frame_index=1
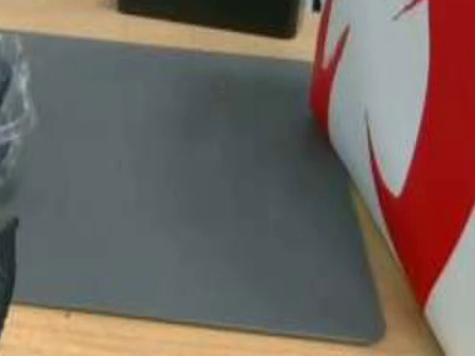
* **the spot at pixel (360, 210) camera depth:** 37.8 centimetres
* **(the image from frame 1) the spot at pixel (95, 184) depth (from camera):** 37.2 centimetres
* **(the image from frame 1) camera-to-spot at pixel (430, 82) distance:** 27.4 centimetres
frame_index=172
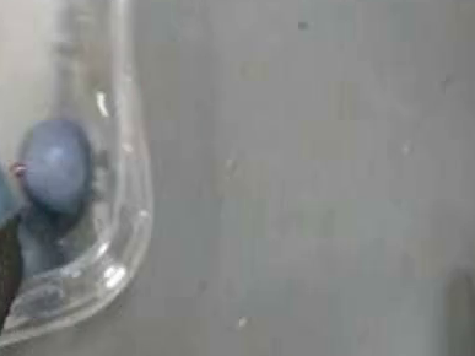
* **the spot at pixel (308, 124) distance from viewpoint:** 16.1 centimetres
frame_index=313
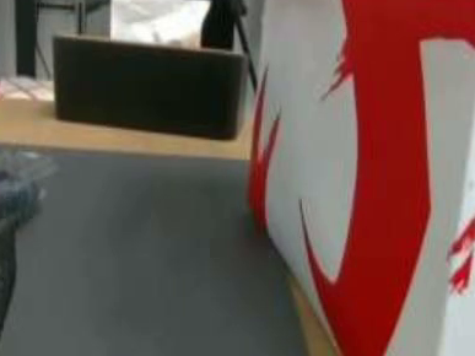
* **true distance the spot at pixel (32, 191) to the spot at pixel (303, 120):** 23.0 centimetres
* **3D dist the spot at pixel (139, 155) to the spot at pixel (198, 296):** 27.9 centimetres
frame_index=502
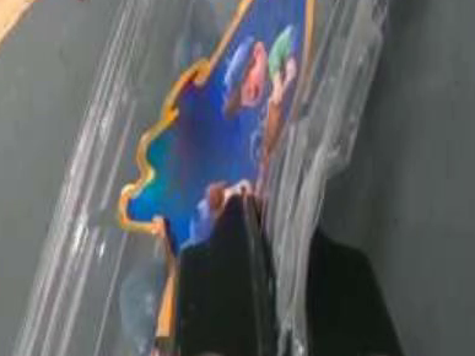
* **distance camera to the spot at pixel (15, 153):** 30.8 centimetres
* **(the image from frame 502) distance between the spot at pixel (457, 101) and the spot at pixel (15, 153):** 24.0 centimetres
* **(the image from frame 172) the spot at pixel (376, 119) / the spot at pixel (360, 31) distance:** 2.5 centimetres
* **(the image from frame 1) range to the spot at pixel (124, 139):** 43.3 centimetres
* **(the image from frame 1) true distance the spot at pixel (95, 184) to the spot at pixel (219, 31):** 37.7 centimetres
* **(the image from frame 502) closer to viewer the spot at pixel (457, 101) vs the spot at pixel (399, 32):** The spot at pixel (457, 101)
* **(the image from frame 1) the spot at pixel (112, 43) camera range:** 62.9 centimetres
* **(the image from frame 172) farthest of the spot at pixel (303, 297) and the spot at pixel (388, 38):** The spot at pixel (388, 38)
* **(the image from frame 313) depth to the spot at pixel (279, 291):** 36.6 centimetres
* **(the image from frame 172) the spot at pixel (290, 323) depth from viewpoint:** 13.6 centimetres
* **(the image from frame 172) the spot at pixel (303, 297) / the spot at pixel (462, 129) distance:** 5.5 centimetres
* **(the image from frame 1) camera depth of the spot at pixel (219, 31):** 71.8 centimetres
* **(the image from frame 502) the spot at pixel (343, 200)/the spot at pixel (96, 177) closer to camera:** The spot at pixel (343, 200)
